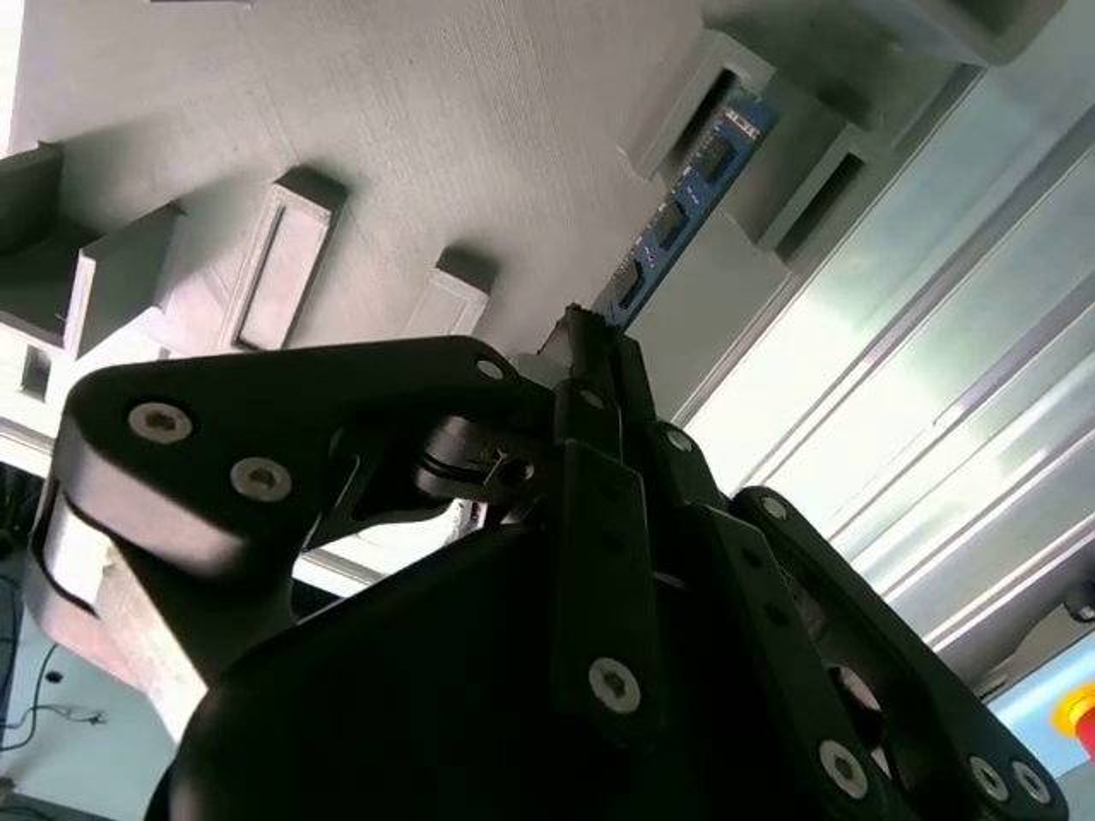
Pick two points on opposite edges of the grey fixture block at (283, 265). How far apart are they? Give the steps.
Actual size ~ 1.8 cm
Opposite edges: (248, 252), (313, 277)
Size in the image = sqrt((313 - 248)**2 + (277 - 252)**2) = 70 px
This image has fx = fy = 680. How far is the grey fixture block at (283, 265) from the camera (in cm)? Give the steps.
Distance from the camera = focal length * actual size / size in the image = 680 * 1.8 / 70 = 17.5 cm
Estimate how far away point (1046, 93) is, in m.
0.17
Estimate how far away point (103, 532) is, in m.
0.07
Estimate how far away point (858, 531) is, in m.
0.26
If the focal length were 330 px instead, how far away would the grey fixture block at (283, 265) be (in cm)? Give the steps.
Distance from the camera = focal length * actual size / size in the image = 330 * 1.8 / 70 = 8.5 cm
